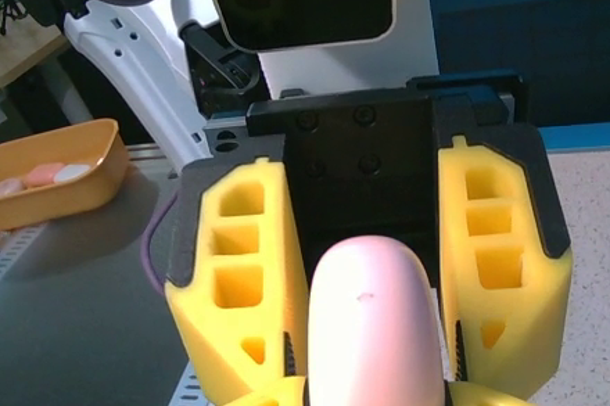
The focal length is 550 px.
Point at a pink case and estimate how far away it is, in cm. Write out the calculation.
Position in the image: (375, 383)
Opposite edges: (309, 384), (444, 384)
Size in pixels = 444 - 309 = 135 px
Physical size ~ 1.9 cm
Distance from the camera = focal length * physical size / size in pixels = 550 * 1.9 / 135 = 7.7 cm
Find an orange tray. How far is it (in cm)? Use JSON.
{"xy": [32, 169], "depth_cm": 87.5}
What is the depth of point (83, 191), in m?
0.756
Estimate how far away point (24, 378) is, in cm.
56.6
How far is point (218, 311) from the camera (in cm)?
11.0
